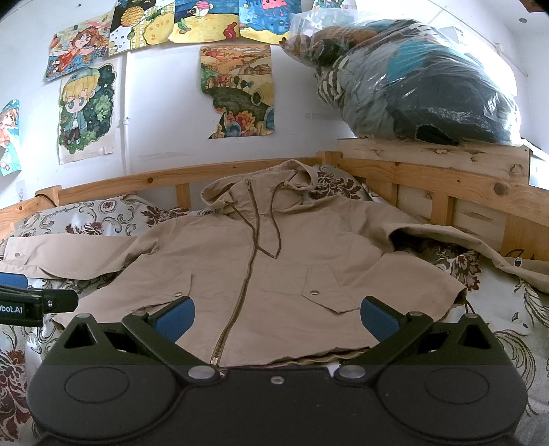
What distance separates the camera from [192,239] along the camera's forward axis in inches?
23.46

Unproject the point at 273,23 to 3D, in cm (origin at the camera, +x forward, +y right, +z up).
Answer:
(72.2, -2.0, 80.9)

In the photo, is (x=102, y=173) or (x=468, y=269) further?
(x=102, y=173)

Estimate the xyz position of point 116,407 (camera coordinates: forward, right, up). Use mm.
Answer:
(37, -34, -36)

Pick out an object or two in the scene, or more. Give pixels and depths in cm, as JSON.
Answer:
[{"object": "wooden bed rail", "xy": [429, 178], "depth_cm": 47.4}, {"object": "beige hooded jacket", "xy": [261, 274], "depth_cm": 45.5}]

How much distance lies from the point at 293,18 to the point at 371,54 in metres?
0.315

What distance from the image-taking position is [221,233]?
612 mm

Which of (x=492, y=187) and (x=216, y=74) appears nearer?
(x=492, y=187)

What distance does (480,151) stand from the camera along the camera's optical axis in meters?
0.353

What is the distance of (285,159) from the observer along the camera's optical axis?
858mm

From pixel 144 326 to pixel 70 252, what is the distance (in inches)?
23.23

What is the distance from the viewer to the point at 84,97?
2.037ft

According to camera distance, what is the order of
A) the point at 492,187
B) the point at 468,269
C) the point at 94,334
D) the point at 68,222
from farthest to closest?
the point at 68,222
the point at 492,187
the point at 468,269
the point at 94,334

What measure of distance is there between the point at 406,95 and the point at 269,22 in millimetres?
663

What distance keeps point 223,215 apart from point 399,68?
59.2 centimetres

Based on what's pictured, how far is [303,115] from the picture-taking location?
2.864 feet

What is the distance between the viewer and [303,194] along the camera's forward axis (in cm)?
67.8

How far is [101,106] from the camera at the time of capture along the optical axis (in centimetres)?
65.7
